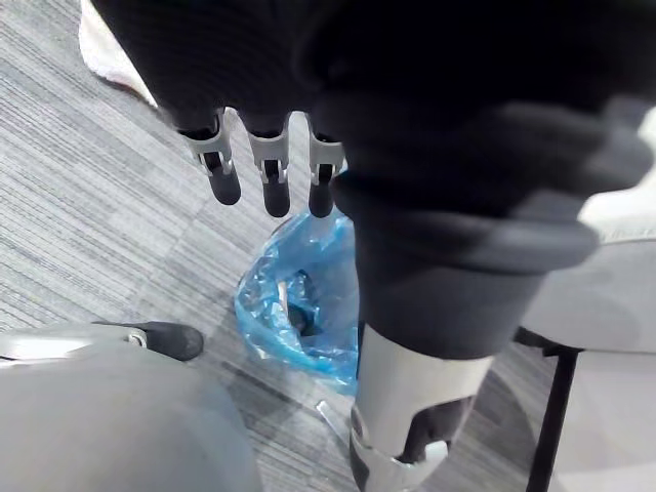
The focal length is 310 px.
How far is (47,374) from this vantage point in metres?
0.163

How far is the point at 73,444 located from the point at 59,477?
0.016 metres

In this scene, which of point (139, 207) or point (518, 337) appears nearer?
point (139, 207)

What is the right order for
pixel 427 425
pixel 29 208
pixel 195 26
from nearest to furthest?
pixel 195 26 → pixel 427 425 → pixel 29 208

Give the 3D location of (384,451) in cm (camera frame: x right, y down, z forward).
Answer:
(1.5, 6.0, 9.4)

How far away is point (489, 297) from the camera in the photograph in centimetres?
6.4

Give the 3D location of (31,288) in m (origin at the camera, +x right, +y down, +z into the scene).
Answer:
(-0.446, 0.049, 0.455)

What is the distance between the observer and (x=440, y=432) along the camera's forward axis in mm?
86

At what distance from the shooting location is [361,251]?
7.2cm

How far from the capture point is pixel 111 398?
15.5 centimetres

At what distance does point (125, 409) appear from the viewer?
151mm

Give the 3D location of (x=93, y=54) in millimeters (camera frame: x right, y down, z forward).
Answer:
(-412, -341, 528)

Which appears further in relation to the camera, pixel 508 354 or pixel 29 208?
pixel 508 354

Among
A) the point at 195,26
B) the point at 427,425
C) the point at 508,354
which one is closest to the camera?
the point at 195,26

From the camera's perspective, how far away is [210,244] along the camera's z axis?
569 millimetres

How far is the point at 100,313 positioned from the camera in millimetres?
486

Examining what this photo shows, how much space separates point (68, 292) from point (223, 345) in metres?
0.246

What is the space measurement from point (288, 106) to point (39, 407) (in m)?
0.164

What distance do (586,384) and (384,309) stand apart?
1.114 meters

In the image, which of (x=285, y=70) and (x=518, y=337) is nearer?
(x=285, y=70)

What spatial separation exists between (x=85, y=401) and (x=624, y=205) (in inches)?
22.97

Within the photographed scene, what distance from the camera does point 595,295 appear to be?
56.3 centimetres

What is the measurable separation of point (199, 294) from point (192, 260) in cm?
6.1
